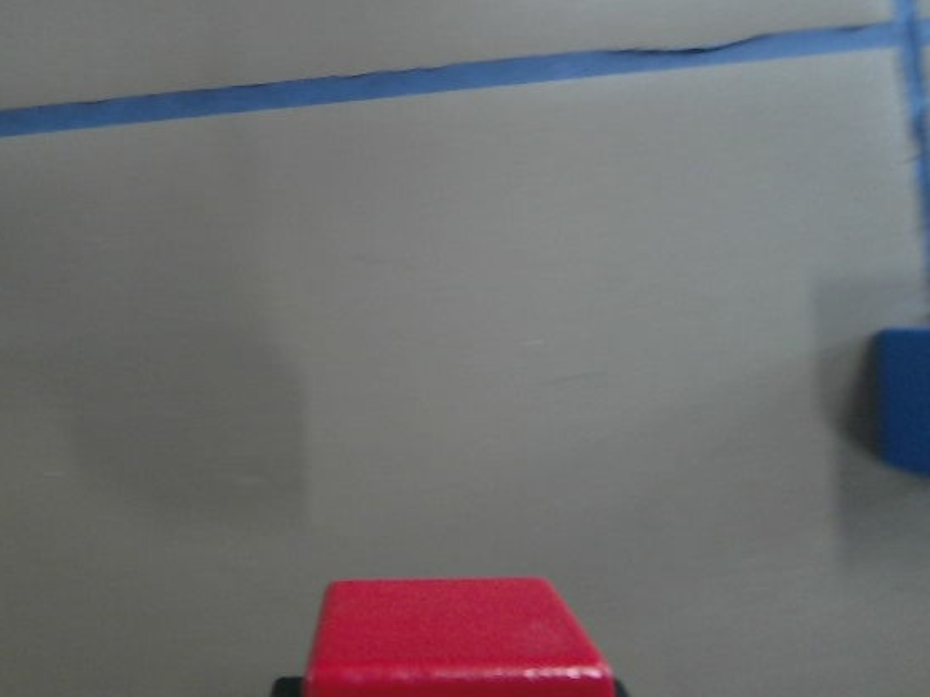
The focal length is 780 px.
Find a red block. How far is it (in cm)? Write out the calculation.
Location: (395, 637)
Edges: (316, 637), (588, 637)
Span in the image = 588 - 316 = 272 px
Actual span ≈ 4.9 cm
Depth = focal length * actual span / span in the image = 780 * 4.9 / 272 = 14.1 cm
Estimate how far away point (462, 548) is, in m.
0.282
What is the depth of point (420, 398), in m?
0.284
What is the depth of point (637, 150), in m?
0.292
